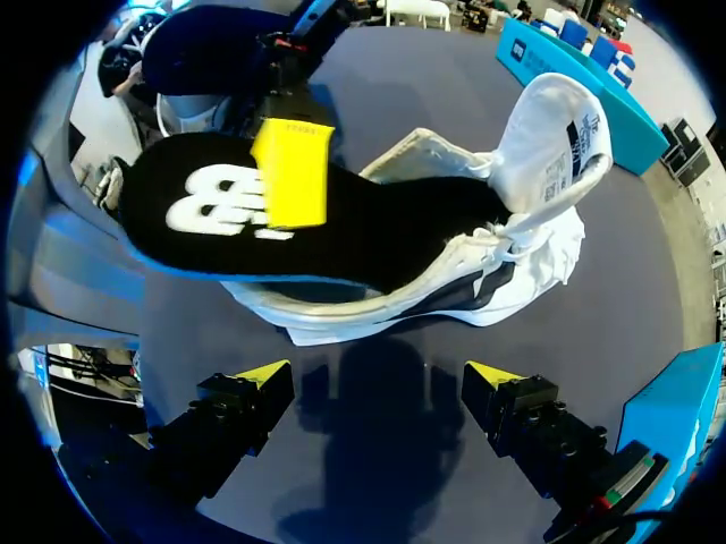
Would the spot at pixel [543, 370] be more than 360 millimeters from the camera in this shot? Return a boolean.
Answer:
false
From this vantage point, how far off is the spot at pixel [251, 397]? No need to be exact.
Answer:
61 millimeters
What depth does the camera see the spot at pixel [314, 196] at? No need to be exact.
Answer:
79 millimeters
When you look at this photo, can you tell me which of the two, the spot at pixel [390, 75] or the spot at pixel [436, 381], is positioned farther away from the camera that took it?
Answer:
the spot at pixel [390, 75]
The spot at pixel [306, 111]: more than 30 millimeters from the lens or not? Return a boolean.
Answer:
true
